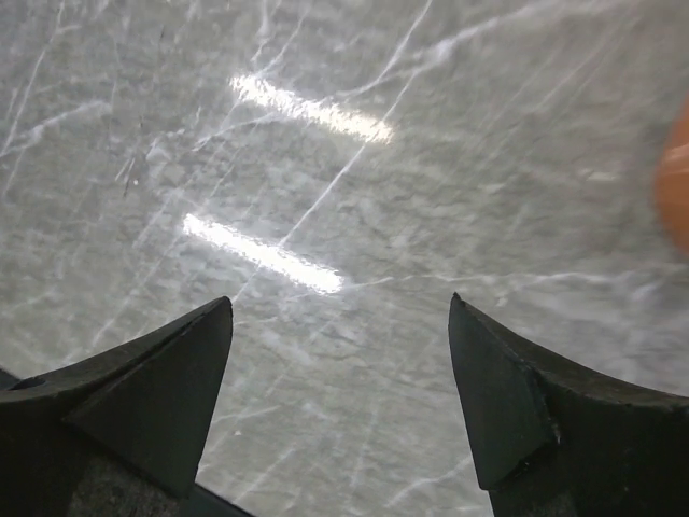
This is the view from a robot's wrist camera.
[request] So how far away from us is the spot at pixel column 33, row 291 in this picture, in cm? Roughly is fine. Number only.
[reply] 43
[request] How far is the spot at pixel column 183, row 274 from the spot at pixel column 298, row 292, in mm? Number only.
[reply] 112
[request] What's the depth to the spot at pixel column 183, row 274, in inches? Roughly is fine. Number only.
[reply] 15
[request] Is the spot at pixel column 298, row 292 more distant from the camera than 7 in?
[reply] Yep
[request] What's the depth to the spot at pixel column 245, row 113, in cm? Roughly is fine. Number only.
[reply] 34
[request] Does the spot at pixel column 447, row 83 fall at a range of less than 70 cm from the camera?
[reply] Yep
